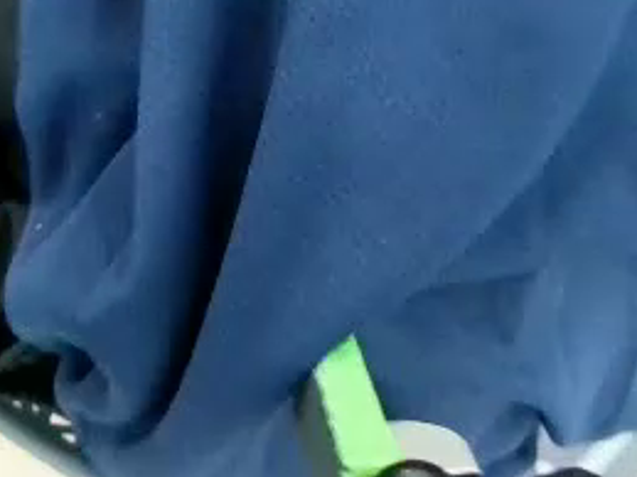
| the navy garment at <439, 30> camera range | 13 cm |
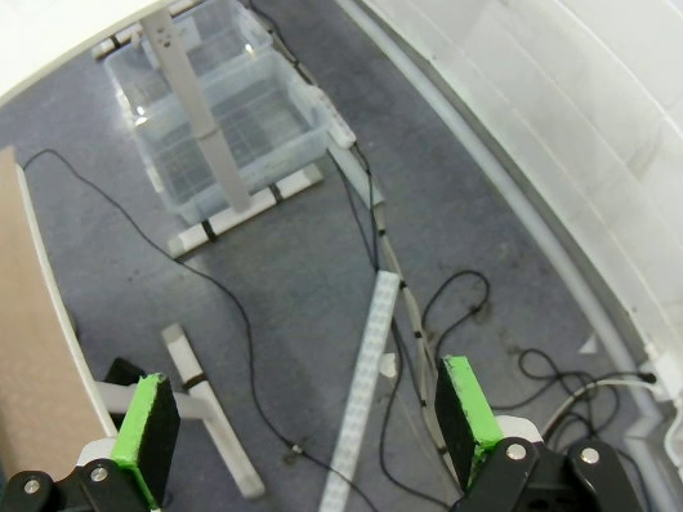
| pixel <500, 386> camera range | 118 cm |
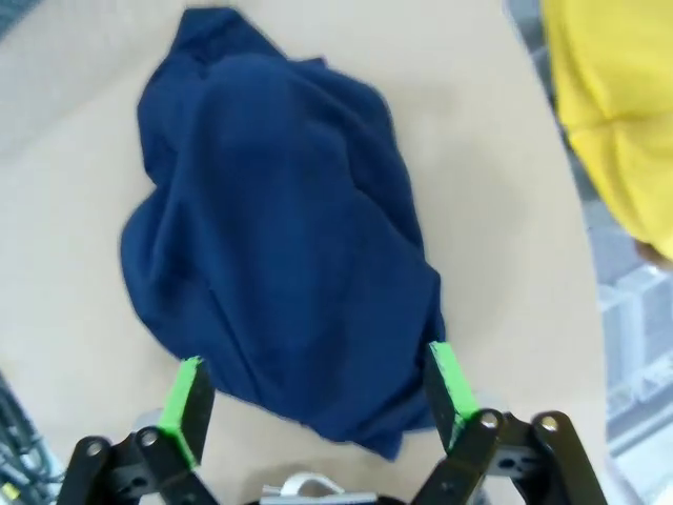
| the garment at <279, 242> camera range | 16 cm |
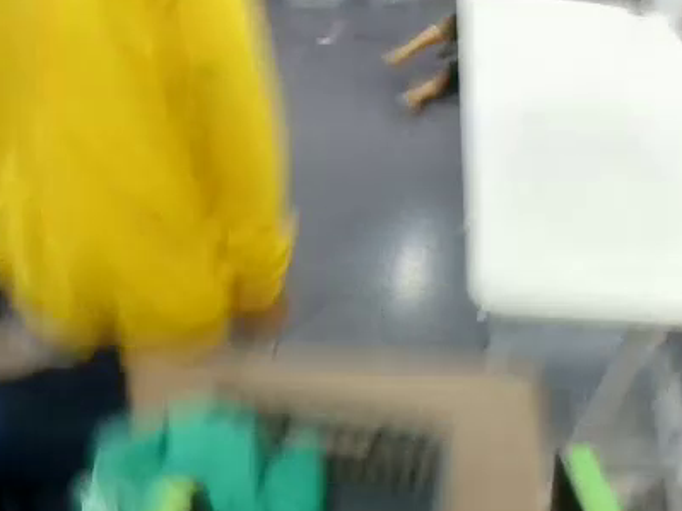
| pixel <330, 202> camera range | 214 cm |
